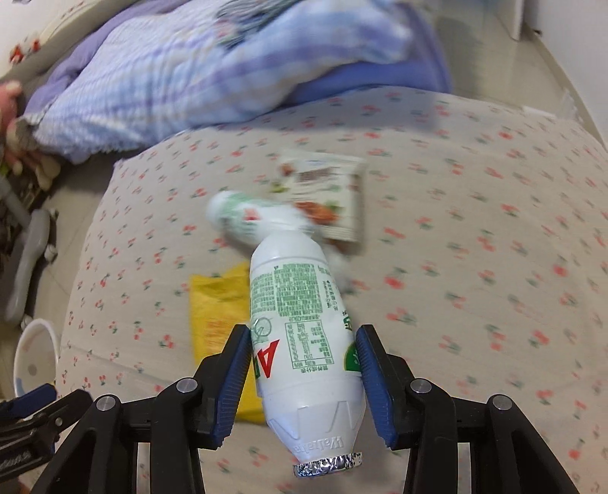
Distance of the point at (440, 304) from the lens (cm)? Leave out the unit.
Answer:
18.5
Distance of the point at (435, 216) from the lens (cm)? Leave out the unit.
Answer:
21.6
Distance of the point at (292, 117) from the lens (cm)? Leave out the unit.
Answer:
30.2
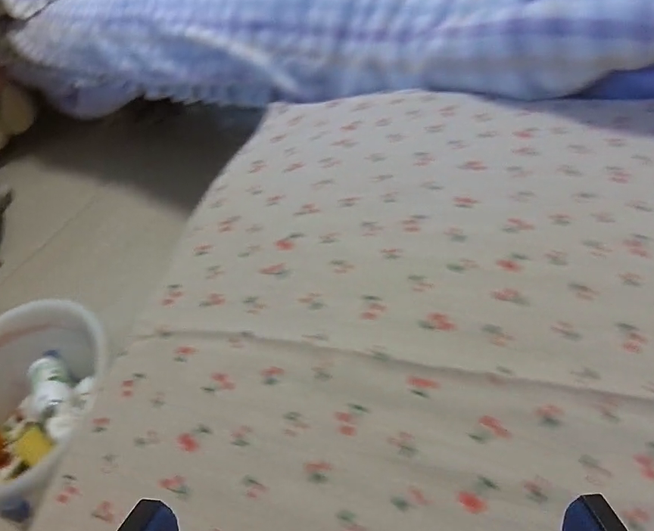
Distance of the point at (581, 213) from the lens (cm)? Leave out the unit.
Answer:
35.2
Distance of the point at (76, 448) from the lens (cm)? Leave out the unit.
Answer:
30.8
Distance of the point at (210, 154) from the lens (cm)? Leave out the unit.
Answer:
118.0
